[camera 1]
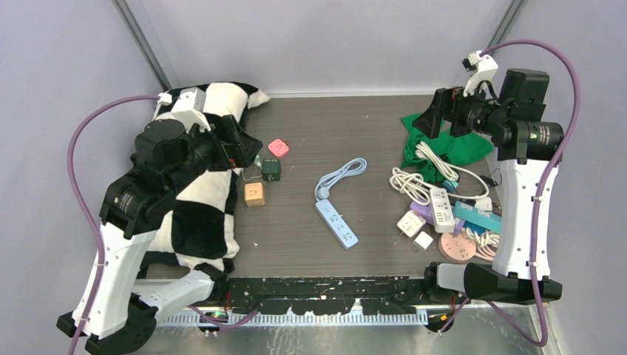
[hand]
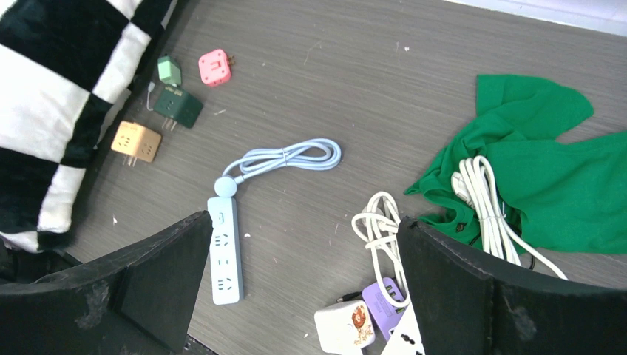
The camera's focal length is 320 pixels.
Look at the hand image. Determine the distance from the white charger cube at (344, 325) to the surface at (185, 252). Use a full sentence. The distance of the white charger cube at (344, 325) from the surface at (185, 252) is about 0.351m.
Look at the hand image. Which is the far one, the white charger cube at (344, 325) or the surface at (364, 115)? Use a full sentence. For the white charger cube at (344, 325) versus the surface at (364, 115), the deeper object is the surface at (364, 115).
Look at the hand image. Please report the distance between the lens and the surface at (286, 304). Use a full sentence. Along the camera's viewing axis, the surface at (286, 304) is 0.510m out.
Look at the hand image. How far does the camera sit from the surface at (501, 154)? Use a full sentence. The surface at (501, 154) sits 0.450m from the camera.
